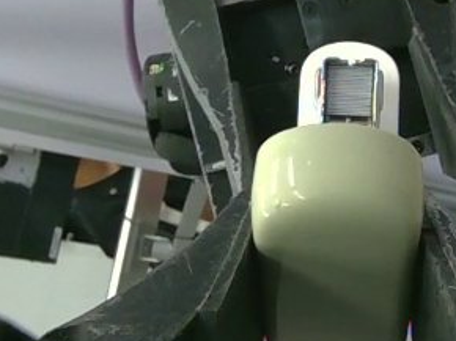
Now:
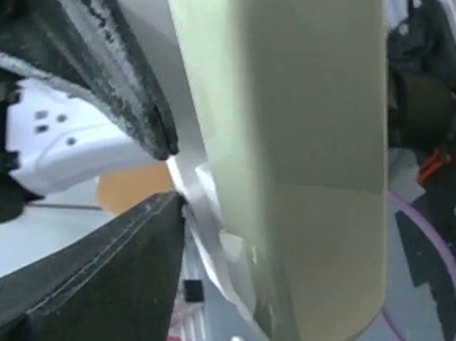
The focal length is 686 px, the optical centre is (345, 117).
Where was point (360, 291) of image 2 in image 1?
moved
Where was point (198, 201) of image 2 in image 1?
moved
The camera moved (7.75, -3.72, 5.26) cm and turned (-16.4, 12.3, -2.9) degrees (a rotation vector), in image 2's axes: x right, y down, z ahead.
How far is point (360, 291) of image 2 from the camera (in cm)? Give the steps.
Same point in image 1: it moved, so can't triangulate
Depth by eye ≈ 13.0 cm
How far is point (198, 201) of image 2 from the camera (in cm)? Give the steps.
Same point in image 1: it moved, so can't triangulate
Depth by eye ≈ 13.1 cm
